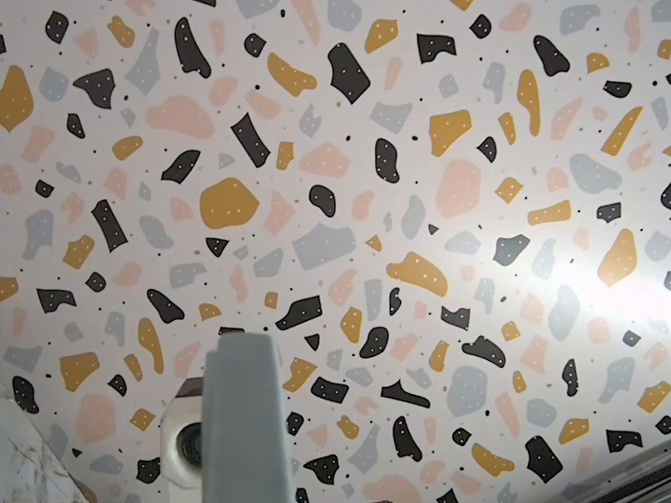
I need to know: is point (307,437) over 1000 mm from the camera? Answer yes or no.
no
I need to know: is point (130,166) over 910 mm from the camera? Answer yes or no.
no
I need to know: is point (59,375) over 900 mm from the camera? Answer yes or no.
no
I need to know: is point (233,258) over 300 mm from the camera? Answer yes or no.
yes
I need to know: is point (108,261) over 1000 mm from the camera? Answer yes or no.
no
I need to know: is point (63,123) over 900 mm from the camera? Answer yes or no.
no
